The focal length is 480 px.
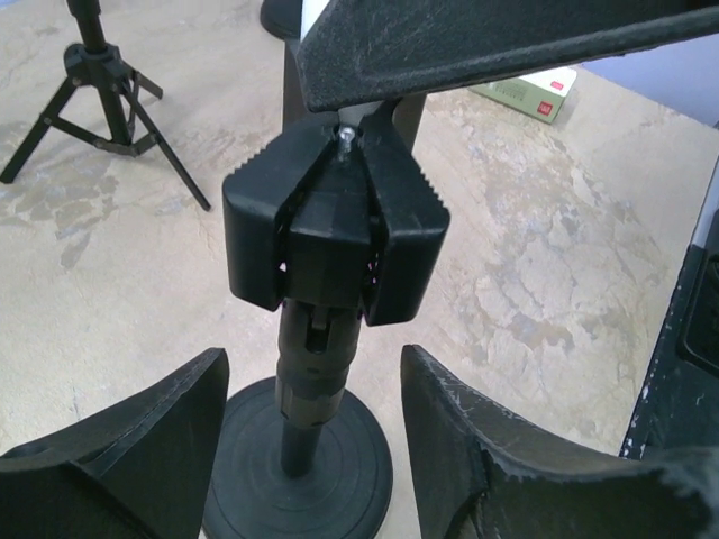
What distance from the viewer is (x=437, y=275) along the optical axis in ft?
1.217

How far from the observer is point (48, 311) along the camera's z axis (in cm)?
30.1

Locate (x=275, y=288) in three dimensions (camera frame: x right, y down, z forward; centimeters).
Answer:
(-1.6, 0.4, 9.2)

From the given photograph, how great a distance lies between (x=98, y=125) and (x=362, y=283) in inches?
16.23

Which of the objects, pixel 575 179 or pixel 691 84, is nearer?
pixel 575 179

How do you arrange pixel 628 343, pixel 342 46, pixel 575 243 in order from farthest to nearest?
pixel 575 243 > pixel 628 343 > pixel 342 46

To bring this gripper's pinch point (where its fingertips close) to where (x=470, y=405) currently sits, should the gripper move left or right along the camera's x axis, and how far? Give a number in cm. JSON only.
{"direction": "right", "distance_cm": 3.6}

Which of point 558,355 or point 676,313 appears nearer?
point 558,355

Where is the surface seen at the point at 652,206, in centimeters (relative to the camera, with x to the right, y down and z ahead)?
(27.4, -5.9, 46.2)

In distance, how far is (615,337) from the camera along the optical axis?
1.189ft

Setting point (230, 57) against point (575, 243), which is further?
point (230, 57)

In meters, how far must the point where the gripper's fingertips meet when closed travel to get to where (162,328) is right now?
0.197

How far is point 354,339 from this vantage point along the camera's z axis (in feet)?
0.438

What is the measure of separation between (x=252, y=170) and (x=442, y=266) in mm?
301

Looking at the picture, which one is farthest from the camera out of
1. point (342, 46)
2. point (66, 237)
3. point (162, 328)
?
point (66, 237)

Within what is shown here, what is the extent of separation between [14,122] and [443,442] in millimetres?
460

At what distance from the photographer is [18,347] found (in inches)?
11.19

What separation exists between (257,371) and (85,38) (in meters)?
0.243

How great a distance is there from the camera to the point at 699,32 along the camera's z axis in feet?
0.264

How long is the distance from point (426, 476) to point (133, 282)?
0.906ft

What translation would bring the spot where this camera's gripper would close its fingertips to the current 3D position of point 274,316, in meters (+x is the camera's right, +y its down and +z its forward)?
(-0.045, 0.005, 0.180)

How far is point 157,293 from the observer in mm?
322

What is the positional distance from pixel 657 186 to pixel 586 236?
12.3 cm

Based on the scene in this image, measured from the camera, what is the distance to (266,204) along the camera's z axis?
80 mm

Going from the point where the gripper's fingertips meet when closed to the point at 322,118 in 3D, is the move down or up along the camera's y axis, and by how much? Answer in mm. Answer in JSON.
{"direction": "up", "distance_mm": 59}

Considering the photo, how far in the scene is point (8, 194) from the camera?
351mm

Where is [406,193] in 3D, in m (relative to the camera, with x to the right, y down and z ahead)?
(0.008, -0.014, 0.089)
